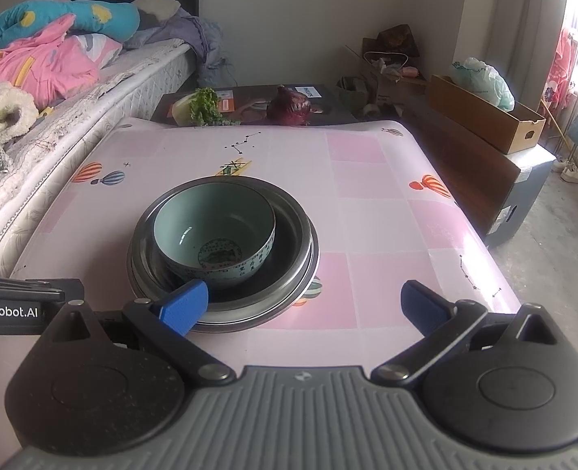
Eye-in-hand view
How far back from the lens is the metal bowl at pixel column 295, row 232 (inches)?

11.6 inches.

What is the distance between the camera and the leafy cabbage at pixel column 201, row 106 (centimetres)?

60.6 centimetres.

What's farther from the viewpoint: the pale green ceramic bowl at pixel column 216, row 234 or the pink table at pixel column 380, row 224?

The pink table.

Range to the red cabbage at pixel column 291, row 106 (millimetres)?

621 millimetres.

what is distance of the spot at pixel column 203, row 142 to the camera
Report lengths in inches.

20.0 inches.

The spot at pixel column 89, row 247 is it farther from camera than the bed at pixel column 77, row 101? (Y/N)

N.

